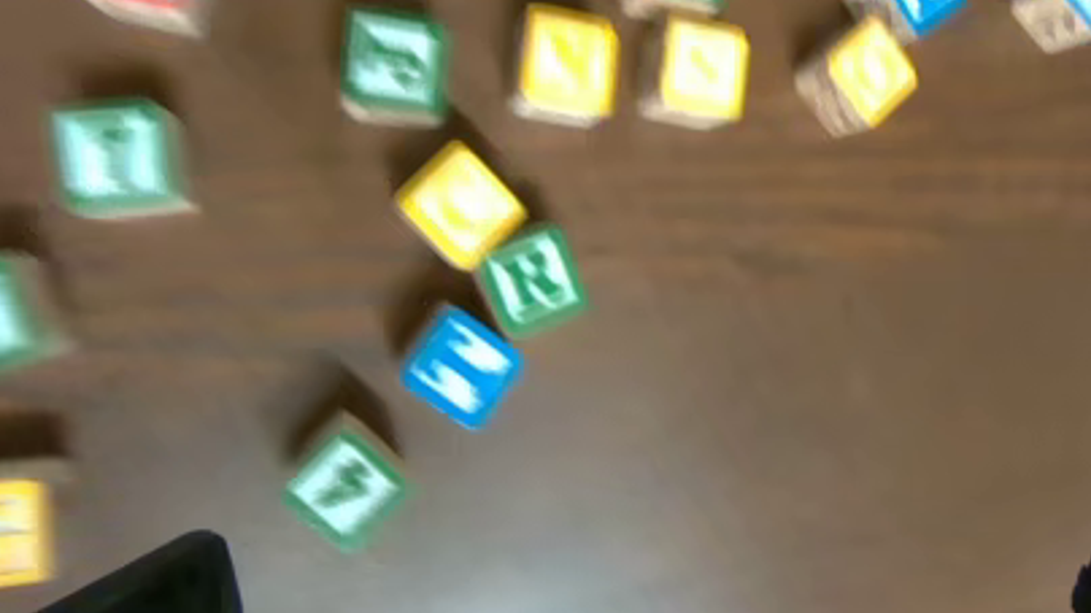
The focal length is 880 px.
Query: I'm wondering whether the yellow-edged wooden cube at (x=568, y=66) is less wide than 0.07 metres.
Result: Yes.
Query: Not the length, the width: how wide is the yellow cube at (x=460, y=206)?
Result: ~0.034 metres.
Query: How far is the yellow-edged wooden cube at (x=568, y=66) from where the picture was taken?
Result: ~0.300 metres.
Query: how far between the yellow cube at (x=460, y=206) and the yellow-edged wooden cube at (x=568, y=66)
Result: ~0.061 metres.
